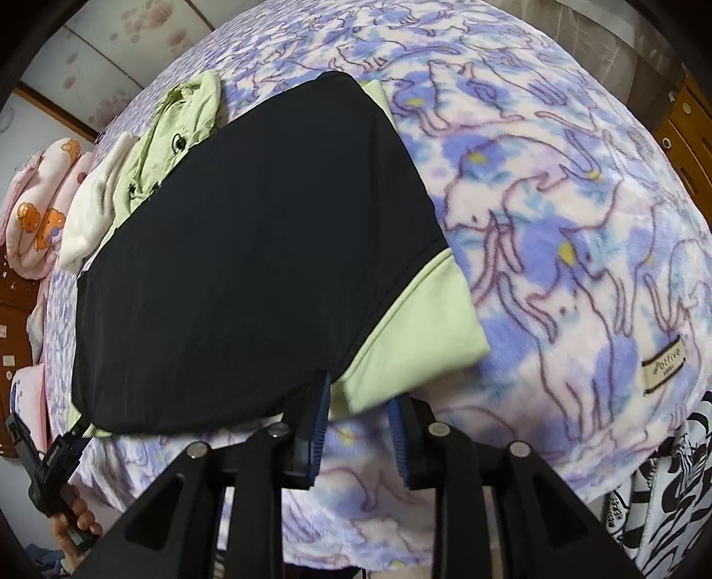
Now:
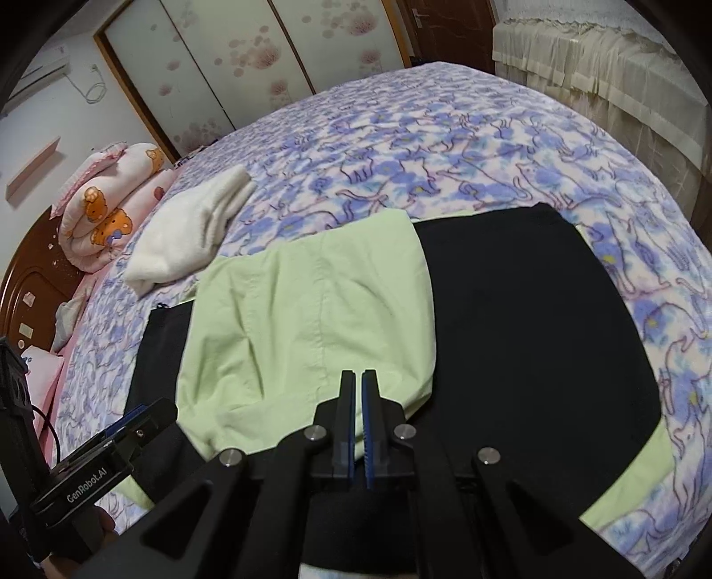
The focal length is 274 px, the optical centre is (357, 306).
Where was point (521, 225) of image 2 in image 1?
[293, 101]
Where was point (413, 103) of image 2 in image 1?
[276, 21]
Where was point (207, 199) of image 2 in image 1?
[101, 174]
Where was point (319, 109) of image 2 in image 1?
[204, 50]
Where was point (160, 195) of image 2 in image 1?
[82, 179]
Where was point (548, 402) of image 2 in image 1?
[282, 256]
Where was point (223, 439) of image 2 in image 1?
hidden
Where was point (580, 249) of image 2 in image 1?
[351, 100]
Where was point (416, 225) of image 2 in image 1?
[213, 137]
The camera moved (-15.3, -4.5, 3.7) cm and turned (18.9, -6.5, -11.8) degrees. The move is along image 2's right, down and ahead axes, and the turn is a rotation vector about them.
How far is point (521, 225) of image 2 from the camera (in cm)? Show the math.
In image 1: (293, 101)
Lens distortion: too large to triangulate
Depth by eye ≈ 21.3 cm
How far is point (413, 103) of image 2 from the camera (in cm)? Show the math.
In image 1: (276, 21)
Lens distortion: too large to triangulate
Depth by eye ≈ 54.3 cm
